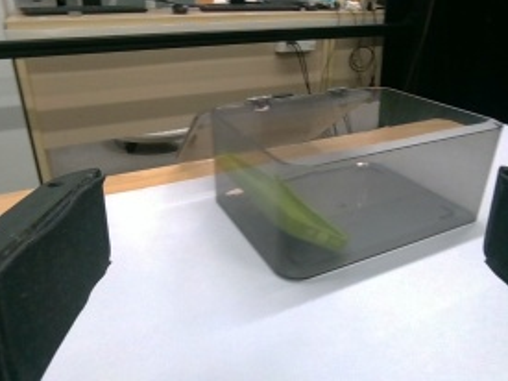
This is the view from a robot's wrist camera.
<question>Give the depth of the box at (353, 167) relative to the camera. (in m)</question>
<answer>Estimated at 0.287 m.</answer>
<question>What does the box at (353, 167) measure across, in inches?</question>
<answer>I'd put it at 10.0 in.</answer>
